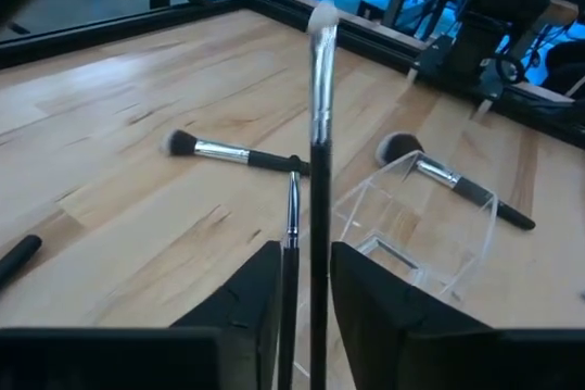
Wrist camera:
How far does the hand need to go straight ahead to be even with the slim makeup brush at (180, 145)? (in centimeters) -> around 20.0 cm
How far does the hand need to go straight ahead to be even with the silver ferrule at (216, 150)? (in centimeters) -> around 20.6 cm
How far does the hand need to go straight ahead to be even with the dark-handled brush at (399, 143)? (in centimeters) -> around 26.0 cm
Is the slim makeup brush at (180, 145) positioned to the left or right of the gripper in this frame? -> left
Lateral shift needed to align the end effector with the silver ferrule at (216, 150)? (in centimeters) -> 6.3 cm to the left
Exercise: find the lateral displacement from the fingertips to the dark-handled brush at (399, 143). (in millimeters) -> 116 mm to the right
